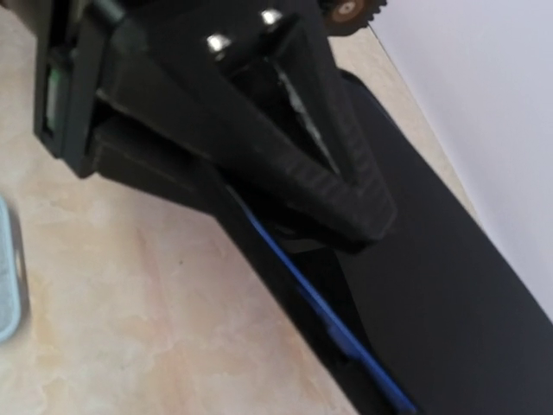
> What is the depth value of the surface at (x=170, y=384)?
Roughly 0.210 m
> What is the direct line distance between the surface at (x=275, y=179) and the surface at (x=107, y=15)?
Roughly 0.051 m
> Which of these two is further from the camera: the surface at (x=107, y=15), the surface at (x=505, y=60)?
The surface at (x=505, y=60)
